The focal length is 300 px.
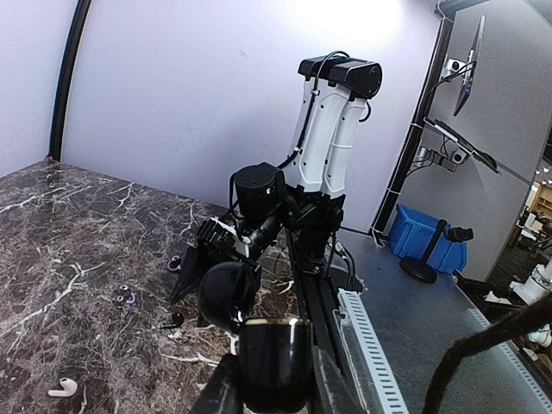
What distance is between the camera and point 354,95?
43.8cm

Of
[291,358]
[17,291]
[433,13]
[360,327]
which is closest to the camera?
[291,358]

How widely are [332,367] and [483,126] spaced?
4.006 feet

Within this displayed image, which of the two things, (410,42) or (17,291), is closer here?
(17,291)

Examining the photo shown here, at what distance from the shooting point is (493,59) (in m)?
0.82

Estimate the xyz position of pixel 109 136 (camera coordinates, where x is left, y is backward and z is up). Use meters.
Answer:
(0.458, -0.748, 0.205)

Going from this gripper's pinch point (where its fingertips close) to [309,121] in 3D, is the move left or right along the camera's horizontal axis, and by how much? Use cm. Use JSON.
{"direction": "right", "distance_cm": 5.9}

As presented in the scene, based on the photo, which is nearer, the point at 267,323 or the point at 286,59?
the point at 267,323

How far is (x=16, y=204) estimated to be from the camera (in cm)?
43.2

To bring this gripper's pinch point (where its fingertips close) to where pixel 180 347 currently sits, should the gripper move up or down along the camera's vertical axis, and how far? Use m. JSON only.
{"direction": "down", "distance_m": 0.108}

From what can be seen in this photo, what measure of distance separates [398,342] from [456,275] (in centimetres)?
45.5

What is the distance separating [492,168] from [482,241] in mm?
518

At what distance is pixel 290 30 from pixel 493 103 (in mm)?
861

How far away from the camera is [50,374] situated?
205 mm

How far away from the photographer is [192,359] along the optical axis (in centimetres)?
29.9

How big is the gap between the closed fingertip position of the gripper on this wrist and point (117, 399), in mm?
232

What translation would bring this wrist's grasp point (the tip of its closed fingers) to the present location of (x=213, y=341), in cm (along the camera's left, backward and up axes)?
(7.1, -24.4, -11.0)

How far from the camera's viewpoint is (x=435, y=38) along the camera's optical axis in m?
0.65

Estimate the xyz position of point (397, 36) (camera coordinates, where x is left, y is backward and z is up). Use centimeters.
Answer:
(-34.8, -65.9, 46.5)

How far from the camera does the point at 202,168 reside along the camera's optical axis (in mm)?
785

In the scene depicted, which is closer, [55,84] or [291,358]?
[291,358]

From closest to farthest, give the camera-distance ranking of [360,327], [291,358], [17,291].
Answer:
[291,358] → [17,291] → [360,327]

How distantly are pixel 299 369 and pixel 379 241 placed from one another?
2.688 feet

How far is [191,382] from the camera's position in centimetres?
26.8

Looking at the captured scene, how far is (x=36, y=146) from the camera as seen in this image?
0.65 meters

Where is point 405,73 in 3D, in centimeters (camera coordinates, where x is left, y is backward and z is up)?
(-37.5, -69.6, 36.8)

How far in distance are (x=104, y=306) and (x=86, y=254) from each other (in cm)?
12.1
